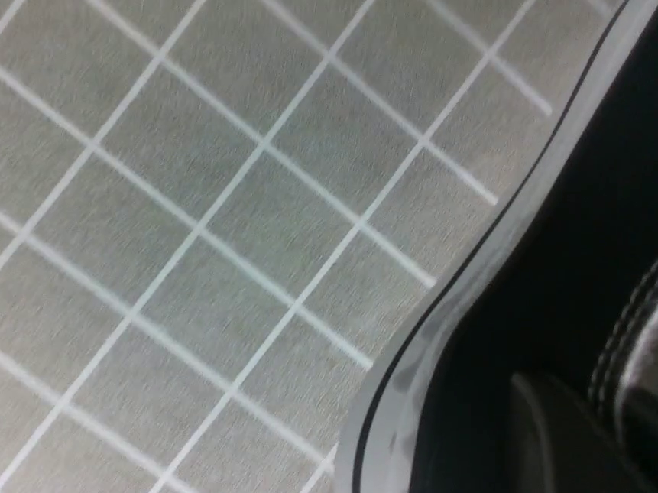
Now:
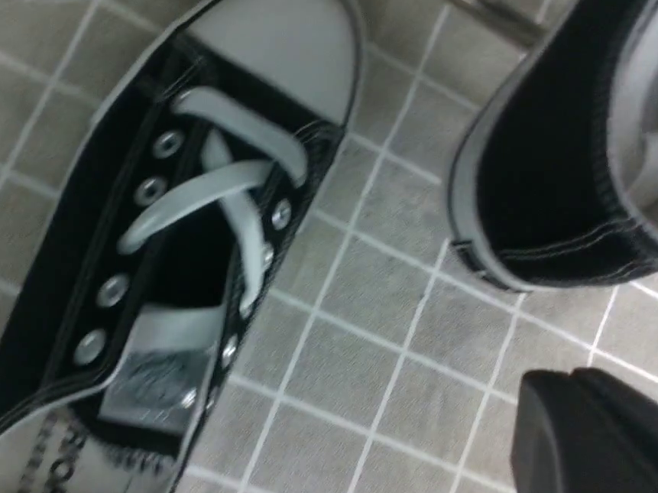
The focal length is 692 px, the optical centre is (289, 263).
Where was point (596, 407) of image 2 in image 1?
on the gripper
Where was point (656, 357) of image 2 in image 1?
out of view
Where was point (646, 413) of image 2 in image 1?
on the gripper
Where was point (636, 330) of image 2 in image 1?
out of view
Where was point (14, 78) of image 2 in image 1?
out of view
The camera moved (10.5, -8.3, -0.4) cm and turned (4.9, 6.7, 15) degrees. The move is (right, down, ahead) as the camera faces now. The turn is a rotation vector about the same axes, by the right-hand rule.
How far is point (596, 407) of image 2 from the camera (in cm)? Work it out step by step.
In image 1: it moves with the camera, so can't triangulate
Depth by eye ≈ 9.6 cm
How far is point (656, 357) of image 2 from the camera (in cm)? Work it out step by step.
In image 1: out of view, so can't triangulate
Depth by eye ≈ 35.9 cm
